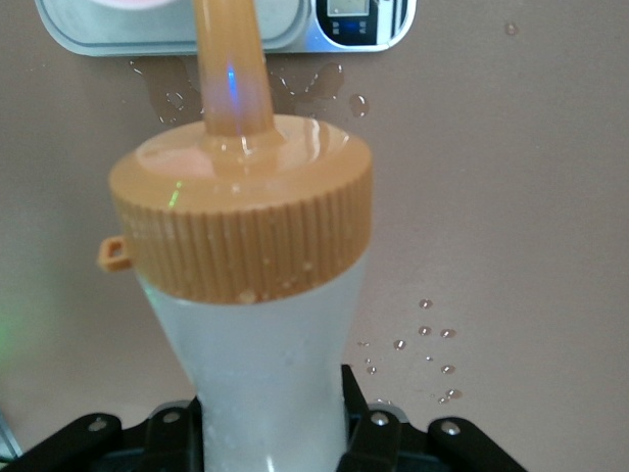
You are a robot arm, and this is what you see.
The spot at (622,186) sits 0.260 metres from the camera.
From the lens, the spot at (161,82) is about 0.263 metres away.
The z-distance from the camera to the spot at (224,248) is 0.135 metres.
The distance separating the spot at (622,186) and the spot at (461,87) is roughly 0.130 metres.
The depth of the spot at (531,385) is 0.358 metres.
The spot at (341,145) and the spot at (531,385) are 0.284 metres apart.
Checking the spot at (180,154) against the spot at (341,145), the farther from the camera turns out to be the spot at (341,145).
